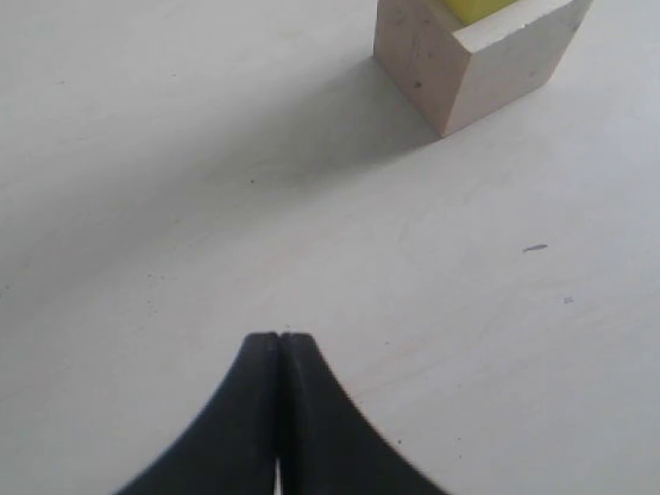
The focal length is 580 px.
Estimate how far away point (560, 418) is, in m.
0.293
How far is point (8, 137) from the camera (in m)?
0.388
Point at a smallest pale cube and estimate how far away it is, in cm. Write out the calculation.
Location: (459, 71)
Endpoints: (375, 48), (566, 48)
Apparent size = 566 - 375 = 191 px
True size ~ 11.0 cm
Distance from the camera = focal length * true size / apparent size = 580 * 11.0 / 191 = 33.4 cm
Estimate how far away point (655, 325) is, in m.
0.307
